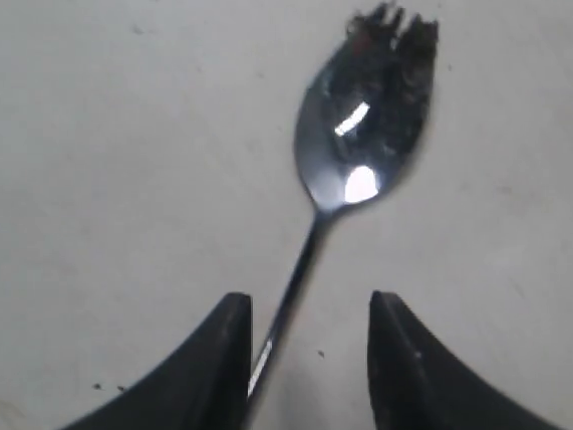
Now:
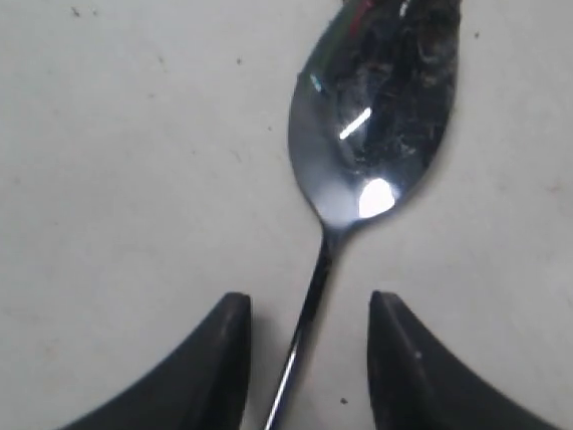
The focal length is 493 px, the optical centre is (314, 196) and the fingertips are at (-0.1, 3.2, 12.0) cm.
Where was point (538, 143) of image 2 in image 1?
[493, 152]
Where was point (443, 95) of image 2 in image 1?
[419, 110]
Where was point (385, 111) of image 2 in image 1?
[373, 118]
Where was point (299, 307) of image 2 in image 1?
[288, 275]
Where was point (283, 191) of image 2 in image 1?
[284, 177]
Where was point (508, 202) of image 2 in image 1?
[467, 197]
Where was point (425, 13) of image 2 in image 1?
[411, 49]
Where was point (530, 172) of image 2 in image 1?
[485, 174]
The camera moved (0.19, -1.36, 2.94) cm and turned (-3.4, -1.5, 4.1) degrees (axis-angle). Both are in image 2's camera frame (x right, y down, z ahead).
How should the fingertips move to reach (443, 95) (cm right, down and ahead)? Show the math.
Match in image 1: (419, 110)
Lens distortion: small
Corrected for the turn = (419, 110) rotated by (3.4, 1.5, -4.1) degrees = (426, 71)
Disparity in y = 71 - 95 = -24 px
Pixels from centre = 71 - 196 = -125 px
Depth = (focal length * move down - pixels from centre * move ahead) / disparity = (493 * (-1.36) - (-125) * 2.94) / (-24) = (-670.48 - (-367.5)) / (-24) = -302.98 / (-24) = 12.6 cm
Right of the camera = (x - centre x) * depth / focal length = (443 - 314) * 12.6 / 493 = 3.3 cm
Down from the camera = (y - centre y) * depth / focal length = (95 - 196) * 12.6 / 493 = -2.6 cm
Offset = (right, down, depth) - fingertips = (3.3, -2.6, 12.6) - (-0.1, 3.2, 12.0) = (3.4, -5.8, 0.6) cm
Between the fingers? no
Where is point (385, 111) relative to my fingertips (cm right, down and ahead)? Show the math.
Match in image 1: (373, 118)
Lens distortion: small
Corrected for the turn = (373, 118) rotated by (3.4, 1.5, -4.1) degrees = (380, 83)
Disparity in y = 83 - 111 = -28 px
Pixels from centre = 83 - 196 = -113 px
Depth = (focal length * move down - pixels from centre * move ahead) / disparity = (493 * (-1.36) - (-113) * 2.94) / (-28) = (-670.48 - (-332.22)) / (-28) = -338.26 / (-28) = 12.1 cm
Right of the camera = (x - centre x) * depth / focal length = (385 - 314) * 12.1 / 493 = 1.7 cm
Down from the camera = (y - centre y) * depth / focal length = (111 - 196) * 12.1 / 493 = -2.1 cm
Offset = (right, down, depth) - fingertips = (1.7, -2.1, 12.1) - (-0.1, 3.2, 12.0) = (1.8, -5.3, 0.1) cm
Between the fingers? no
